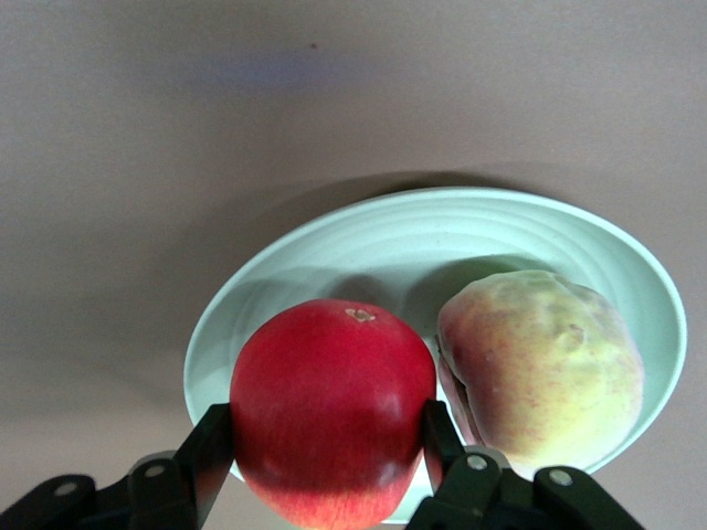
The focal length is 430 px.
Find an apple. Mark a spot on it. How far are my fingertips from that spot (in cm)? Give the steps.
Where the fingertips would meet: pixel (328, 422), depth ≈ 16.4 cm
Apple: pixel (335, 380), depth ≈ 12.3 cm
Forward = object depth − fingertip depth = 12.3 − 16.4 = -4.1 cm
Right of the fingertips ≈ 0.5 cm
Down from the fingertips ≈ -2.7 cm
Total distance = √(forward² + right² + down²) = √((-4.1)² + 0.5² + (-2.7)²) = 4.9 cm
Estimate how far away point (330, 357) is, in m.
0.126
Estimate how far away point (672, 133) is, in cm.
14.9
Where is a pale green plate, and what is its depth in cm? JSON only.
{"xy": [401, 253], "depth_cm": 16.9}
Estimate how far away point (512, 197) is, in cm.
13.6
